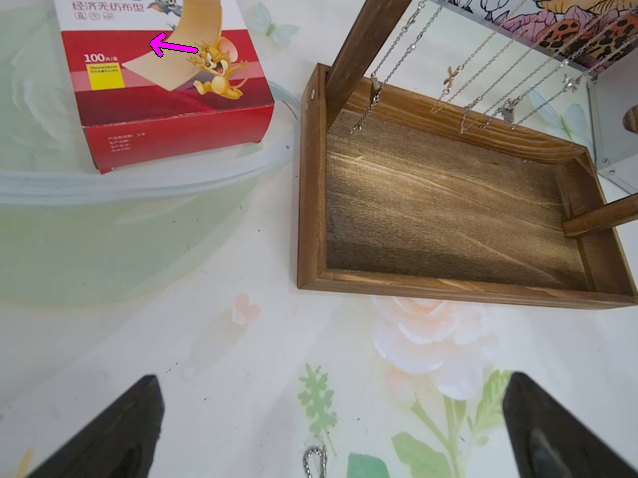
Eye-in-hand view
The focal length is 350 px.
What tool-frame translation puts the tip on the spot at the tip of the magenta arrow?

Estimate: 4.2 in to the left, 2.8 in up and 6.1 in forward.

